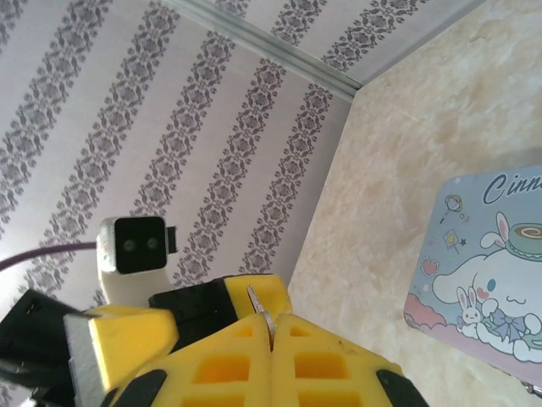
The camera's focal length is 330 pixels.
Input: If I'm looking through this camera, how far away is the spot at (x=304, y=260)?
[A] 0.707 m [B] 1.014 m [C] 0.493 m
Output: A
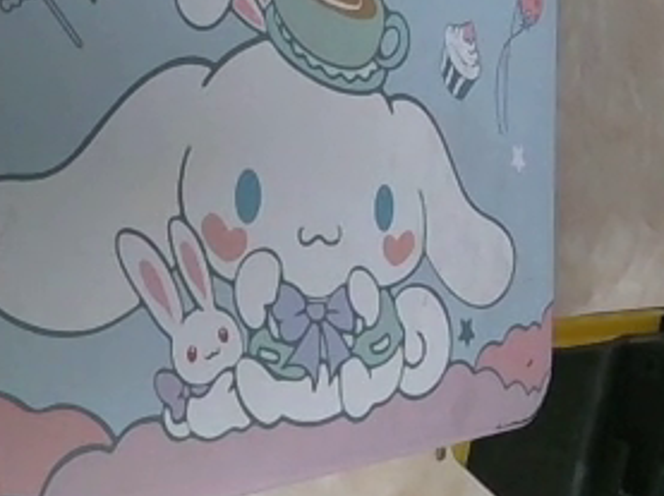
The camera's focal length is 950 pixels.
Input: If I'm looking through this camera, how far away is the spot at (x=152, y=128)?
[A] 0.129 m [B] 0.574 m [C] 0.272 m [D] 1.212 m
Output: A
